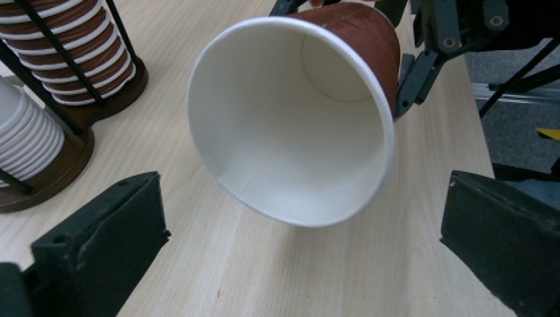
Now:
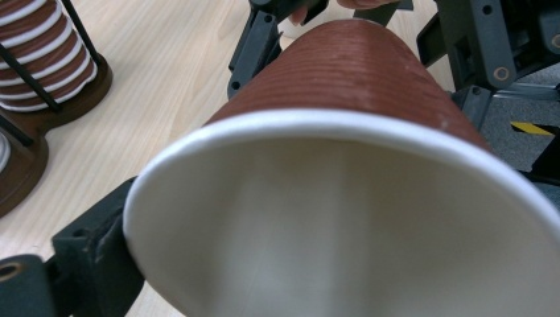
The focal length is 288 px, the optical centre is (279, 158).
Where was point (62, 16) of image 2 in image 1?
[110, 23]
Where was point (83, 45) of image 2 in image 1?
[125, 49]
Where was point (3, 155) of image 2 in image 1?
[59, 141]
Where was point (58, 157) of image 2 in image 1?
[102, 145]
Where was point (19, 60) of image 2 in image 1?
[75, 60]
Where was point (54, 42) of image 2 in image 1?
[104, 45]
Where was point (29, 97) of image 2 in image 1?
[81, 92]
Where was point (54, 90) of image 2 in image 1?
[101, 87]
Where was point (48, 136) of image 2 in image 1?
[93, 127]
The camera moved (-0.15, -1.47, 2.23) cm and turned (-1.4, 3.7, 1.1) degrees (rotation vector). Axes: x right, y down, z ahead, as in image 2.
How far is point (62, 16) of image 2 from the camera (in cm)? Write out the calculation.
Same point in image 1: (110, 23)
Lens distortion: small
With the camera's turn undone = (110, 23) rotated by (1.4, -3.7, -1.1) degrees = (79, 12)
Disparity in x = 79 − 62 = 17 px
Pixels from centre = 79 − 279 = -200 px
Depth = (focal length × move right − pixels from centre × move ahead) ÷ disparity = (288 × (-0.15) − (-200) × 2.23) ÷ 17 = (-43.2 − (-446)) ÷ 17 = 402.8 ÷ 17 = 23.7 cm
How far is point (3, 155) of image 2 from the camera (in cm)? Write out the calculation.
Same point in image 1: (59, 141)
Lens distortion: small
With the camera's turn undone = (59, 141) rotated by (1.4, -3.7, -1.1) degrees = (27, 137)
Disparity in x = 27 − 3 = 24 px
Pixels from centre = 27 − 279 = -252 px
Depth = (focal length × move right − pixels from centre × move ahead) ÷ disparity = (288 × (-0.15) − (-252) × 2.23) ÷ 24 = (-43.2 − (-561.96)) ÷ 24 = 518.76 ÷ 24 = 21.6 cm
